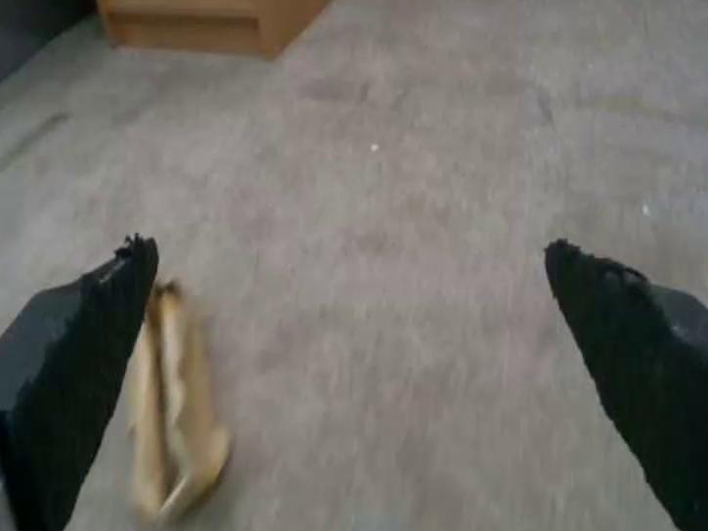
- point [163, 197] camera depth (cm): 57.2
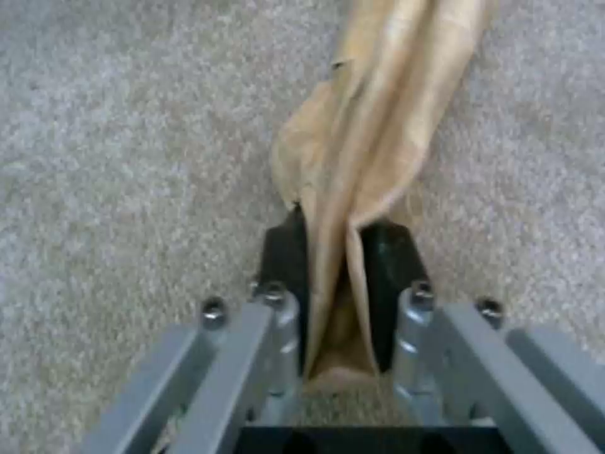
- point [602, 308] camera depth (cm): 11.7
